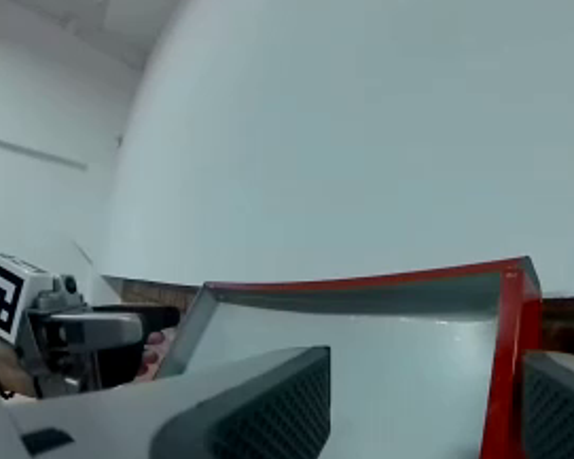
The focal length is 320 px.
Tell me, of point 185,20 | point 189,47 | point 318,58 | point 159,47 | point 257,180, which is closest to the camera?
point 318,58

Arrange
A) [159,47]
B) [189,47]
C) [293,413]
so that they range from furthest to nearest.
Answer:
[159,47], [189,47], [293,413]

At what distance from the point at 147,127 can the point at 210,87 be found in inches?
30.85

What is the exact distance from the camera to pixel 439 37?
189 mm

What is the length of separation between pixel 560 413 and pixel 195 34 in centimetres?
120.9

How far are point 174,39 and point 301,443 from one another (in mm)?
1699

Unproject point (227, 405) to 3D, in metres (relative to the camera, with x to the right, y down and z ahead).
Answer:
(-0.017, 0.044, 0.084)

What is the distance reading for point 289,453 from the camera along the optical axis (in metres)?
0.103

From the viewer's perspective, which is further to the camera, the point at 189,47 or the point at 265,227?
the point at 189,47

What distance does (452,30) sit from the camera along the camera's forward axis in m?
0.180

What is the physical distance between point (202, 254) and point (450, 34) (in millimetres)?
429

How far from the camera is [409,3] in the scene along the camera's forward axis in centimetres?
22.1

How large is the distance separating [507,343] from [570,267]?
56 mm

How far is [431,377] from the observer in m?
0.129

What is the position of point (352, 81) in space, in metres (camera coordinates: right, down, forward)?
(0.051, -0.131, 0.266)

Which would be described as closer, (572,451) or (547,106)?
(572,451)

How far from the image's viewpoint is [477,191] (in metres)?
0.154

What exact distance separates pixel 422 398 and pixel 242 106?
447 millimetres

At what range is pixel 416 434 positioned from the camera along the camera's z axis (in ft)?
0.418

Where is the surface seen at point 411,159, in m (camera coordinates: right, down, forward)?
(0.080, -0.046, 0.198)

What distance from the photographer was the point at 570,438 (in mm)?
58

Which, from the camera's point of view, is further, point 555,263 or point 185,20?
point 185,20

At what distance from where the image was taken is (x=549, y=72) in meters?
0.119
